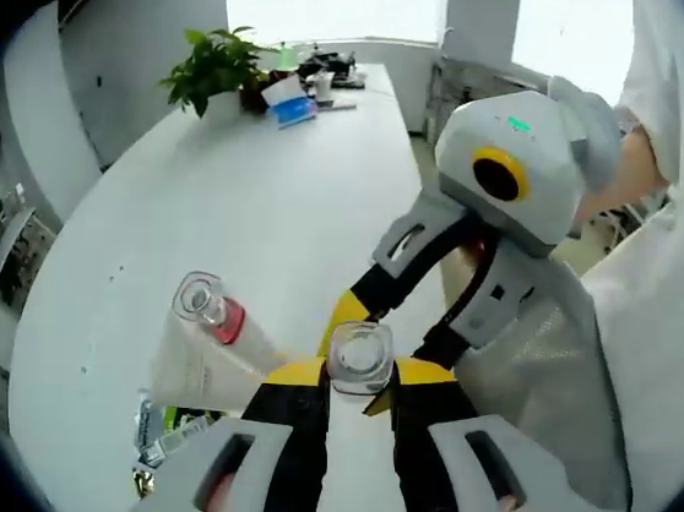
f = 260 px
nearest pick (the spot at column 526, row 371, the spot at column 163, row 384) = The spot at column 163, row 384
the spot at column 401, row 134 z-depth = 62 cm
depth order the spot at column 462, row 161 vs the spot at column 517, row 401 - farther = The spot at column 517, row 401
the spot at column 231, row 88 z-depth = 61 cm
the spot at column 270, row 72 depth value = 72 cm
